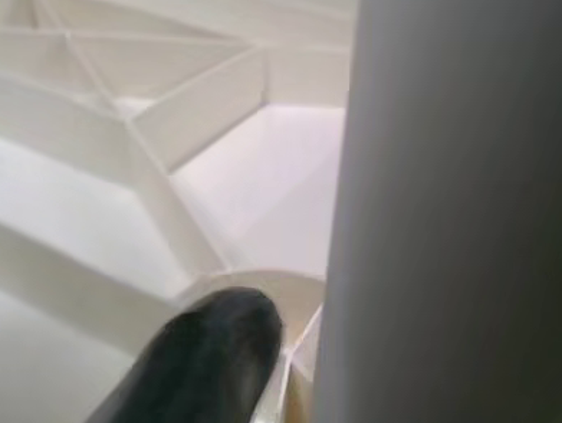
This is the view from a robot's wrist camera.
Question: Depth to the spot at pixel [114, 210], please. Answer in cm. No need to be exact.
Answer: approx. 23 cm

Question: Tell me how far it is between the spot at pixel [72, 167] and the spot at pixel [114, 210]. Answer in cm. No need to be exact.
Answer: approx. 4 cm

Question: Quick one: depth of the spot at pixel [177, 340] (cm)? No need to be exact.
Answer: approx. 8 cm

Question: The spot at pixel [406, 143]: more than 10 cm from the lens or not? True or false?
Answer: false

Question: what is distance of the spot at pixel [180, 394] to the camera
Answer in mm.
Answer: approx. 67 mm

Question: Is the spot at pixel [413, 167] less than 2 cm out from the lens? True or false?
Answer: false

